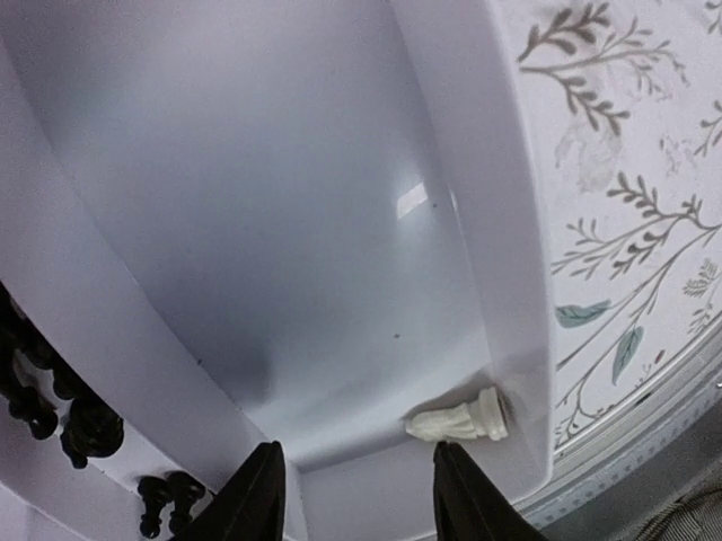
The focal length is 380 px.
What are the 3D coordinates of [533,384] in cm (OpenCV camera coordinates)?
(4.4, 3.0, 8.7)

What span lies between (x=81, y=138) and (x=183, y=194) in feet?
0.088

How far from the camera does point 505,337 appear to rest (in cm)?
9.3

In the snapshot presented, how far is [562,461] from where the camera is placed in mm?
169

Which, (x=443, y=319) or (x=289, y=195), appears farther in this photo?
(x=443, y=319)

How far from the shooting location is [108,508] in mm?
102

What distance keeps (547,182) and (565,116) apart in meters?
0.017

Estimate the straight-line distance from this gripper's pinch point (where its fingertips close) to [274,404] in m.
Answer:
0.031

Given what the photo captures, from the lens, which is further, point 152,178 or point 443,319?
point 443,319

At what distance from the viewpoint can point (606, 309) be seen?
4.48 inches

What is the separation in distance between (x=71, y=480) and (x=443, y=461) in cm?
12.4

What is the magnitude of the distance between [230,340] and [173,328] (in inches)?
0.61

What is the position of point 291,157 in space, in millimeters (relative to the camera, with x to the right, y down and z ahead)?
(-13, -22, 75)

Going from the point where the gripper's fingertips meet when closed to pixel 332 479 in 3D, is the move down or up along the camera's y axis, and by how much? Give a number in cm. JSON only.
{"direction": "down", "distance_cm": 2.7}

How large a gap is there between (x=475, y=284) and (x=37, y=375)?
0.130m

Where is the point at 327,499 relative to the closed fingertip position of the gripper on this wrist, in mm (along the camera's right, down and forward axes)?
(-11, 34, 29)

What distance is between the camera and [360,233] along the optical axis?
85 millimetres

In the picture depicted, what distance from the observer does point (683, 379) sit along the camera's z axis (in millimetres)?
158

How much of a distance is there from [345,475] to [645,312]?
0.130m

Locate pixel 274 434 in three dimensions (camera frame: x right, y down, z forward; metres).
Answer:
(-0.027, 0.055, 0.115)

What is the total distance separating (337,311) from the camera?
0.310ft

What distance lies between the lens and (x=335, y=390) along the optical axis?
4.26 inches

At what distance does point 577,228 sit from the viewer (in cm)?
9.5

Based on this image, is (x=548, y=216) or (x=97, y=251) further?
(x=548, y=216)

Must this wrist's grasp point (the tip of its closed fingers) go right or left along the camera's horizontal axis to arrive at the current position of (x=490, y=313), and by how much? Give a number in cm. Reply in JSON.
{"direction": "right", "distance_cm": 3.4}
